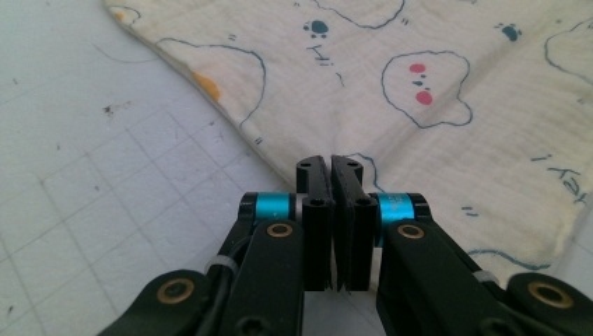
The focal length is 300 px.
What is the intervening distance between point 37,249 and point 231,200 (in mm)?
71

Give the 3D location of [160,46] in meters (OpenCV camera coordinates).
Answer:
(-0.077, -0.068, 0.172)

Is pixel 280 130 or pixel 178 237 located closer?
pixel 178 237

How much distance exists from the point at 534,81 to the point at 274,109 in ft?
0.47

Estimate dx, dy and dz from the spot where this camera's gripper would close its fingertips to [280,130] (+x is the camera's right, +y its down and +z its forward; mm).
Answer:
(-18, -23, 28)

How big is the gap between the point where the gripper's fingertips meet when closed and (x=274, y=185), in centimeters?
2.1

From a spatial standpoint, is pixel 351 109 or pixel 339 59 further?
pixel 339 59

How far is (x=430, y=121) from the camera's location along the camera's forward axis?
5.62 inches

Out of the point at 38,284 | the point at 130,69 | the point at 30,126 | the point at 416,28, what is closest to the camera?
the point at 38,284

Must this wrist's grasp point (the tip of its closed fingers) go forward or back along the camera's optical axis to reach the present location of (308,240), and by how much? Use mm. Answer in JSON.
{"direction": "back", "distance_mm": 34}

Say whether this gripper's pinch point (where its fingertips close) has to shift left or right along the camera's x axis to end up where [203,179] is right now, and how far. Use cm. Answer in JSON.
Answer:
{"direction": "left", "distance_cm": 4.9}

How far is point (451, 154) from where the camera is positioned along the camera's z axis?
0.11 metres

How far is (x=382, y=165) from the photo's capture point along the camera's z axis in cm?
13.0

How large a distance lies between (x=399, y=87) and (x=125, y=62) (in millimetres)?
148

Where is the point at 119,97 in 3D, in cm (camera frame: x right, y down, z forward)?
(-8.8, -3.5, 15.0)

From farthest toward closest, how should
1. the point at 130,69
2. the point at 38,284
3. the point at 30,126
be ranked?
the point at 130,69, the point at 30,126, the point at 38,284

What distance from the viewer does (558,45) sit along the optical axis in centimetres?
18.1

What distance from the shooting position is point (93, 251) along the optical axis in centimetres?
10.9

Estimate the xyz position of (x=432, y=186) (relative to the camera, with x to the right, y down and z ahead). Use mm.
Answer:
(49, 7, 108)

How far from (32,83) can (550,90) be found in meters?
0.27

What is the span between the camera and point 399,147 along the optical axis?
5.41 inches

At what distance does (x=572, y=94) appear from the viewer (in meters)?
0.16

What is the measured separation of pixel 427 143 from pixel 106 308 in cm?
13.8

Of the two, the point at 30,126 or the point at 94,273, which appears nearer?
the point at 94,273

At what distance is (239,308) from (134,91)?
0.14m

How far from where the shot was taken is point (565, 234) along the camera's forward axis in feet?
0.38

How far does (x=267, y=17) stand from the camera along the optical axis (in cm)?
18.9
